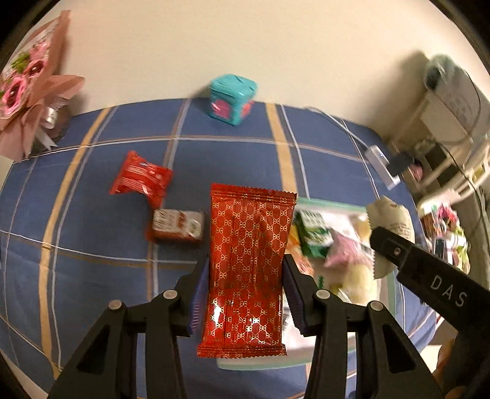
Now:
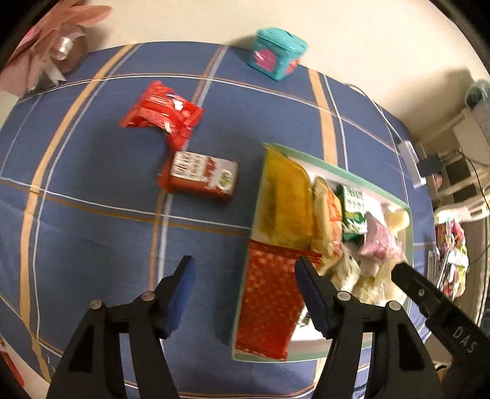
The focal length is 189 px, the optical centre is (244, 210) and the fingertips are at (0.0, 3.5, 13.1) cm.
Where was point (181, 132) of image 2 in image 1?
[157, 192]
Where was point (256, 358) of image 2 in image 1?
[246, 363]
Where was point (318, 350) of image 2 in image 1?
[303, 356]
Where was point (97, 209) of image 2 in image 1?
[100, 260]
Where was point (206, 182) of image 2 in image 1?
[180, 232]
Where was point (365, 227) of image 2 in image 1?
[330, 237]
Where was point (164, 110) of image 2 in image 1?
[140, 178]
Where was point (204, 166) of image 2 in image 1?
[177, 219]
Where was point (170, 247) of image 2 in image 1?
[161, 285]
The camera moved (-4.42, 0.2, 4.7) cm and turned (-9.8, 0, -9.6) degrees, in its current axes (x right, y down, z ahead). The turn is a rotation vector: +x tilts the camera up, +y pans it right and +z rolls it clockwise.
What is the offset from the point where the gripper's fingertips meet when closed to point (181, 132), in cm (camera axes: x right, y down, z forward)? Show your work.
In image 1: (157, 192)
Lens distortion: too large to triangulate
Estimated depth ≈ 20.0 cm
Right of the camera ≈ -7.3 cm
Down from the camera ≈ -9.2 cm
Offset = (right, down, depth) - fingertips = (-7.3, -9.2, 20.0) - (0.0, 3.5, 13.1) = (-7.3, -12.7, 6.9) cm
Would closing now pinch that exact spot? no
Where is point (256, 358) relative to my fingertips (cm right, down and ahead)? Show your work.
In image 1: (246, 363)
Lens distortion: too large to triangulate
Estimated depth ≈ 14.5 cm
Right of the camera ≈ 1.3 cm
Down from the camera ≈ 14.6 cm
Offset = (right, down, depth) - fingertips = (1.3, 14.6, 14.5) - (0.0, 3.5, 13.1) = (1.3, 11.1, 1.4) cm
Would closing now pinch that exact spot? no
